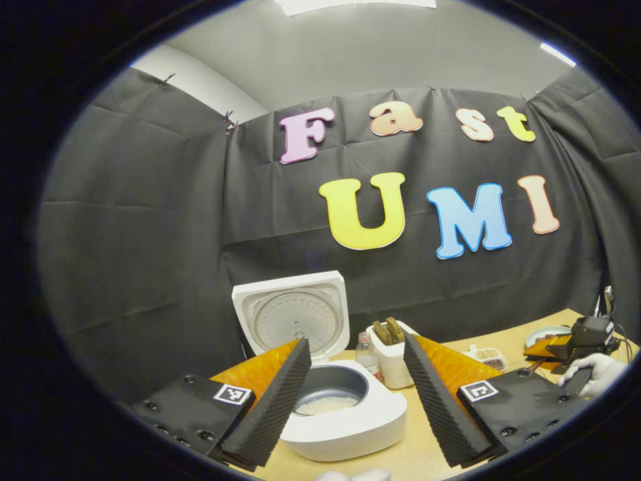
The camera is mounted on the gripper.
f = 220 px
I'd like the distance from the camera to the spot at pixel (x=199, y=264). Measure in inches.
32.7
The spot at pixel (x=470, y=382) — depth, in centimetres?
5.9
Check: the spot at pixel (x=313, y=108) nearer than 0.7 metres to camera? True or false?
false
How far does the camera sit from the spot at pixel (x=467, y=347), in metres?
0.556
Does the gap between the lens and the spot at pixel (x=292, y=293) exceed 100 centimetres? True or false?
false
